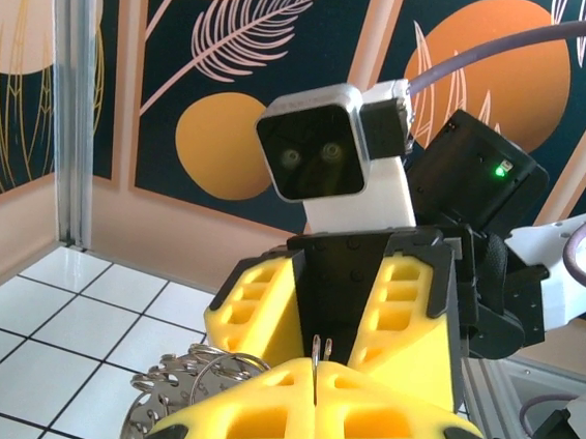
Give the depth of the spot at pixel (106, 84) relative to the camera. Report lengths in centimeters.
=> About 66cm.
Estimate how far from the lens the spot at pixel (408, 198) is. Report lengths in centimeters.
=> About 18cm.
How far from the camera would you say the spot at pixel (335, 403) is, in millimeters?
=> About 70mm.
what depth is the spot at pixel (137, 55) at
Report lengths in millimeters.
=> About 638mm.
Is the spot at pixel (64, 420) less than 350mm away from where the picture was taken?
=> No.
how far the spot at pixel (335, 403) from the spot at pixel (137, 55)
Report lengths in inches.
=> About 27in.
